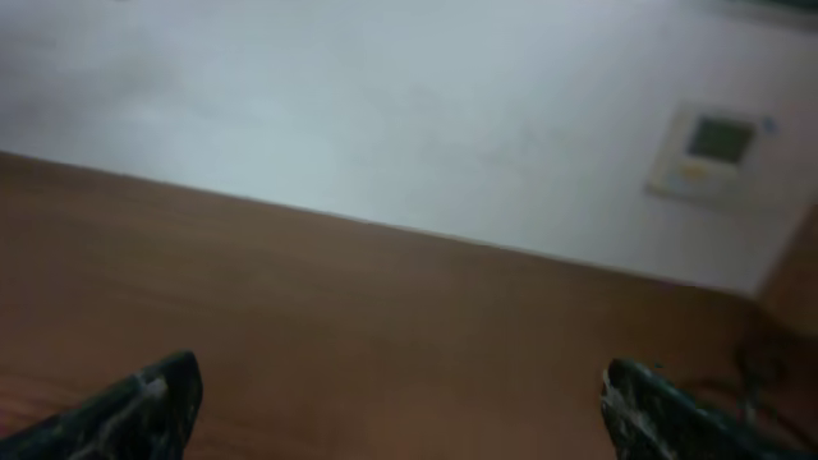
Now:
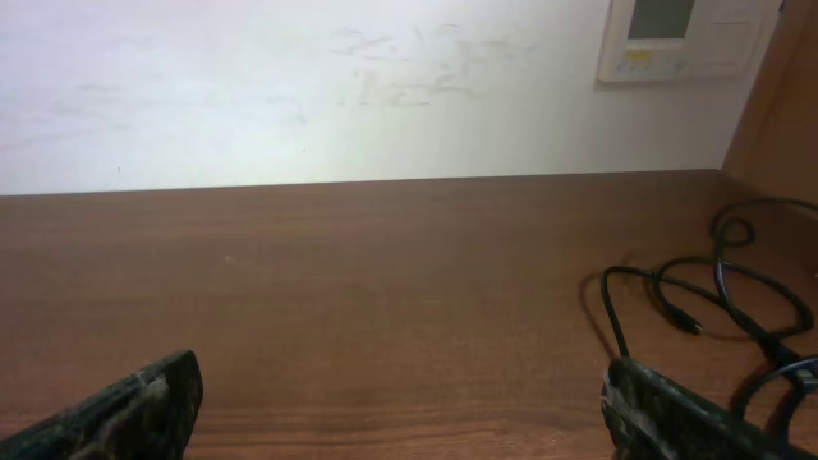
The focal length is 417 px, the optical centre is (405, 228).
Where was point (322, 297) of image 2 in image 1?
[346, 338]
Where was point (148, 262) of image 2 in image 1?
[187, 263]
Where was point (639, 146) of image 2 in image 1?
[676, 255]
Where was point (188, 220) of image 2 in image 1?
[231, 230]
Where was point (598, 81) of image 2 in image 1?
[648, 185]
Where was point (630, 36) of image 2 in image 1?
[688, 151]
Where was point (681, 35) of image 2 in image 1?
[736, 161]
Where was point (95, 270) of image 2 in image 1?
[136, 259]
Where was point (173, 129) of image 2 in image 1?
[238, 142]
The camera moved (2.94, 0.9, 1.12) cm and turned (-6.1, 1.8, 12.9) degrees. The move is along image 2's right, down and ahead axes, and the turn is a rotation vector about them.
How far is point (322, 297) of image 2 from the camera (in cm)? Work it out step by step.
Match in image 1: (346, 338)
Lens distortion: small
Without the rotation = (346, 338) rotated by (6.1, -1.8, -12.9) degrees = (355, 304)
Parallax in x = 355 - 322 = 33 px
Pixels from centre = 355 - 405 = -50 px
Depth = (focal length · move right - pixels from centre · move ahead) / parallax = (417 · 2.94 - (-50) · 1.12) / 33 = (1225.98 - (-56)) / 33 = 1281.98 / 33 = 38.8 cm
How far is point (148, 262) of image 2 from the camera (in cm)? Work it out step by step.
Match in image 1: (187, 263)
Lens distortion: small
Without the rotation = (187, 263) rotated by (6.1, -1.8, -12.9) degrees = (181, 269)
Parallax in x = 181 - 148 = 33 px
Pixels from centre = 181 - 405 = -224 px
Depth = (focal length · move right - pixels from centre · move ahead) / parallax = (417 · 2.94 - (-224) · 1.12) / 33 = (1225.98 - (-250.88)) / 33 = 1476.86 / 33 = 44.8 cm
